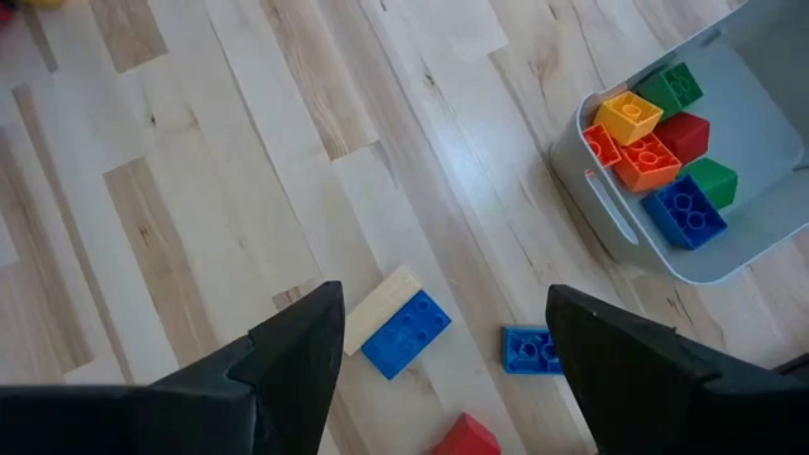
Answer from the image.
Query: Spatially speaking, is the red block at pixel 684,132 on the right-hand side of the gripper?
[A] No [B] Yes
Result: B
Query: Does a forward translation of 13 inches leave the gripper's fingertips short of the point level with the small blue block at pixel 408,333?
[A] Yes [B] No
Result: B
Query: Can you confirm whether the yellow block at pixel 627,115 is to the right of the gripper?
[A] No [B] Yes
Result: B
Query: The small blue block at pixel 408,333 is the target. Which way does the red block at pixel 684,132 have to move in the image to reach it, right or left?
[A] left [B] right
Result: A
